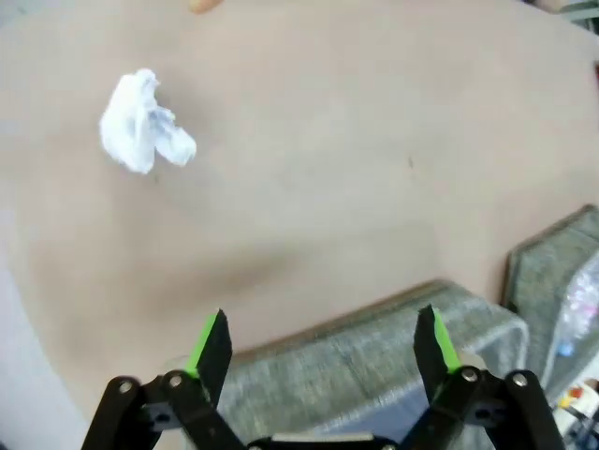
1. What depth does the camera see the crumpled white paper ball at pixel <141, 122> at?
16.5 cm
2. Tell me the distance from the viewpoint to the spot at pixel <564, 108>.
32.9 cm
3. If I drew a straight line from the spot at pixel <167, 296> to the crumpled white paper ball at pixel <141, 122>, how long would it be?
11.8 cm
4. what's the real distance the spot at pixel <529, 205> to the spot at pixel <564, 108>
15.7 cm
